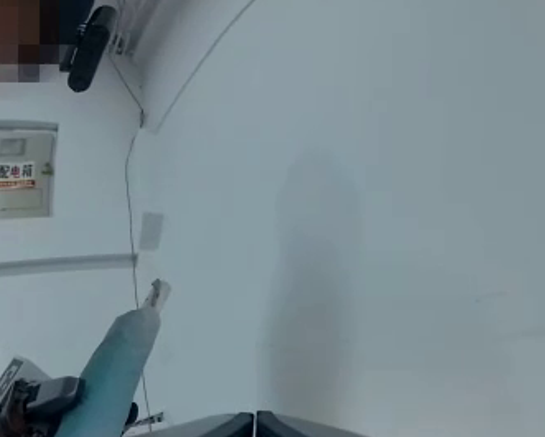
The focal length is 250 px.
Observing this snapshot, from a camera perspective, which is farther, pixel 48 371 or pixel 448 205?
pixel 48 371

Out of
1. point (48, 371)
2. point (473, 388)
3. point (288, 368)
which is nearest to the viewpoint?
point (473, 388)

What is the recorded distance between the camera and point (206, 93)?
96.2cm

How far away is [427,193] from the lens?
1.369 ft

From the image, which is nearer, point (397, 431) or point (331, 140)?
point (397, 431)

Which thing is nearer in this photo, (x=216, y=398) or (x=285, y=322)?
(x=285, y=322)

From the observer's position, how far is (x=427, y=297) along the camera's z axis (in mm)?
385

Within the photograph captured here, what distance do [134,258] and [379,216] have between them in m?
1.09

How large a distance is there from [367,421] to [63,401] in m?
0.56

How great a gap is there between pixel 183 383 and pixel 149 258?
63.6 centimetres

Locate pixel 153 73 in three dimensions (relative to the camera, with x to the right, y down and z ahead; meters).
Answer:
(-0.682, -0.907, 1.404)

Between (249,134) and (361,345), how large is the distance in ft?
2.11

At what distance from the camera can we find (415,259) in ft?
1.35

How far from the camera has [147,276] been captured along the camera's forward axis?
1.11m

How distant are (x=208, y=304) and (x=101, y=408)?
694 mm

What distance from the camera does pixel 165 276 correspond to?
1065mm

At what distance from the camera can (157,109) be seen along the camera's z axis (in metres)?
1.30

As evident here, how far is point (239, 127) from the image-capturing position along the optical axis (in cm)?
79.6

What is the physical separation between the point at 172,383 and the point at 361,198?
1.20 meters

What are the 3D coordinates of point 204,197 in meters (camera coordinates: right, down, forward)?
(-0.238, -0.082, 0.892)

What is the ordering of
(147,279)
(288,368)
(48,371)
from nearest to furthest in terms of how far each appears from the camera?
1. (288,368)
2. (48,371)
3. (147,279)

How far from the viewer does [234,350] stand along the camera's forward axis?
71.1 centimetres

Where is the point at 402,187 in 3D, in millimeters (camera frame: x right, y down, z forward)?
(239, -67, 450)
